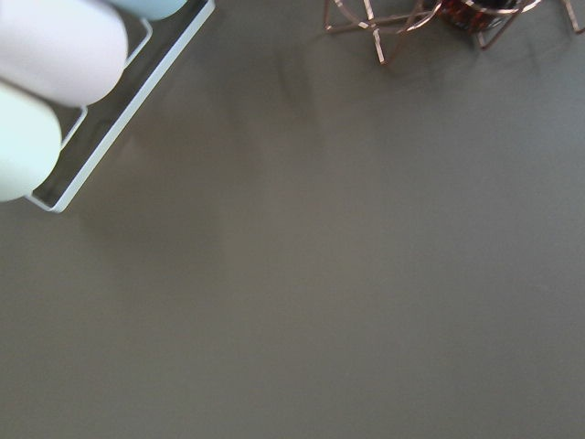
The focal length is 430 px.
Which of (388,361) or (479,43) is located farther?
(479,43)

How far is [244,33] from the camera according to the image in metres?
0.394

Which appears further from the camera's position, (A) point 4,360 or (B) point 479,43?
(B) point 479,43

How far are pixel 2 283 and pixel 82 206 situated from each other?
0.296ft

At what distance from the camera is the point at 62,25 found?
0.243 metres

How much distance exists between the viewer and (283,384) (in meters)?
0.351

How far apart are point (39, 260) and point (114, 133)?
0.124 m

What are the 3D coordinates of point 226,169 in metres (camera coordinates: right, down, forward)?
(-0.059, -0.046, 0.375)

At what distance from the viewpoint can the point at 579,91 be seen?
0.400 metres

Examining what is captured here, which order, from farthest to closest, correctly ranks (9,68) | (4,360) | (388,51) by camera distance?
(388,51), (4,360), (9,68)

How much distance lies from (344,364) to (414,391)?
2.48 inches

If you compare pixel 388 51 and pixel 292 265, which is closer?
pixel 292 265

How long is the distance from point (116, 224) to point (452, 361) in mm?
309

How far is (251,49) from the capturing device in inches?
15.44

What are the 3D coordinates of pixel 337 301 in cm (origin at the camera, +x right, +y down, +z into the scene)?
(3.8, 6.8, 36.3)

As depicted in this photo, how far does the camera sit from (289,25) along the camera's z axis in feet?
1.302

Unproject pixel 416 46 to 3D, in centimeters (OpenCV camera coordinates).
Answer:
(11.6, -16.5, 39.9)

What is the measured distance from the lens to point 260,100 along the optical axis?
1.265 ft

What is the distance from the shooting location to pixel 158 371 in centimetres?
34.8

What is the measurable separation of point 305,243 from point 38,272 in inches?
8.87

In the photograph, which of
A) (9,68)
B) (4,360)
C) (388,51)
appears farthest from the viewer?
(388,51)

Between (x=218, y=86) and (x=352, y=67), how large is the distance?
12.5cm

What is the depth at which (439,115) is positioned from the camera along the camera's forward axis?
390mm
